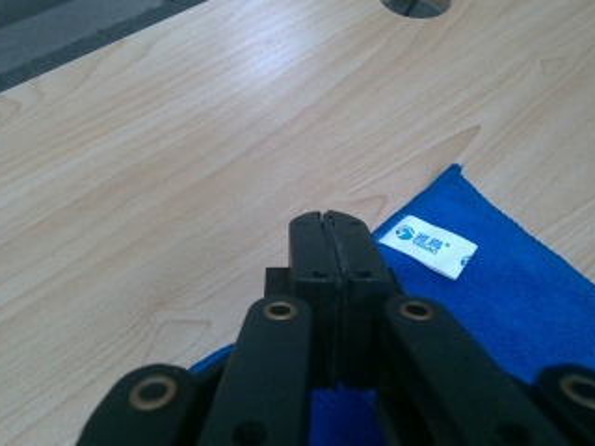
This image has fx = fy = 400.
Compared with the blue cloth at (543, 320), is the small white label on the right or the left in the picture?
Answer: left
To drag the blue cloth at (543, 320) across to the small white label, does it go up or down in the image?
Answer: up
